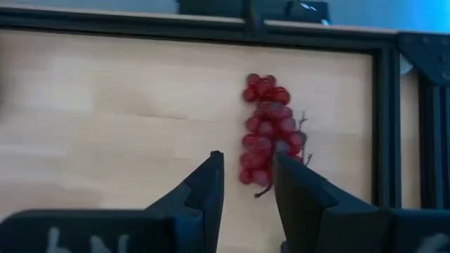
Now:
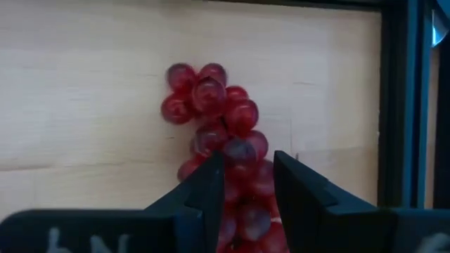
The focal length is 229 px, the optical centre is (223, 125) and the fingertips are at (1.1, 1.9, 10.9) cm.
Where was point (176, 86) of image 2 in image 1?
[250, 83]
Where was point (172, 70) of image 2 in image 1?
[249, 76]
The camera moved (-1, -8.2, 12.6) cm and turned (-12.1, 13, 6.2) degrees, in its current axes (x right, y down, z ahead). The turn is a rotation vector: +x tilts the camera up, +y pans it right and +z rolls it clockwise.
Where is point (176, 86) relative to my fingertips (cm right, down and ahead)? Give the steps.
In image 1: (250, 83)
Lens distortion: small
With the camera's turn undone = (250, 83) rotated by (12.1, -13, -6.2) degrees = (190, 30)
Disparity in y = 30 - 86 = -56 px
Pixels from centre = 30 - 125 = -95 px
Depth = (focal length · move down - pixels from centre · move ahead) / disparity = (229 · (-8.2) - (-95) · 12.6) / (-56) = (-1877.8 - (-1197)) / (-56) = -680.8 / (-56) = 12.2 cm
Right of the camera = (x - centre x) · depth / focal length = (176 - 223) · 12.2 / 229 = -2.5 cm
Down from the camera = (y - centre y) · depth / focal length = (86 - 125) · 12.2 / 229 = -2.1 cm
Offset = (right, down, depth) - fingertips = (-2.5, -2.1, 12.2) - (1.1, 1.9, 10.9) = (-3.6, -4.0, 1.3) cm
Would closing now pinch that exact spot? no
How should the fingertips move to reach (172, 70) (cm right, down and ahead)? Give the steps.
In image 1: (249, 76)
Lens distortion: small
With the camera's turn undone = (249, 76) rotated by (12.1, -13, -6.2) degrees = (188, 22)
Disparity in y = 22 - 70 = -48 px
Pixels from centre = 22 - 125 = -103 px
Depth = (focal length · move down - pixels from centre · move ahead) / disparity = (229 · (-8.2) - (-103) · 12.6) / (-48) = (-1877.8 - (-1297.8)) / (-48) = -580 / (-48) = 12.1 cm
Right of the camera = (x - centre x) · depth / focal length = (172 - 223) · 12.1 / 229 = -2.7 cm
Down from the camera = (y - centre y) · depth / focal length = (70 - 125) · 12.1 / 229 = -2.9 cm
Offset = (right, down, depth) - fingertips = (-2.7, -2.9, 12.1) - (1.1, 1.9, 10.9) = (-3.8, -4.8, 1.2) cm
Would closing now pinch that exact spot? no
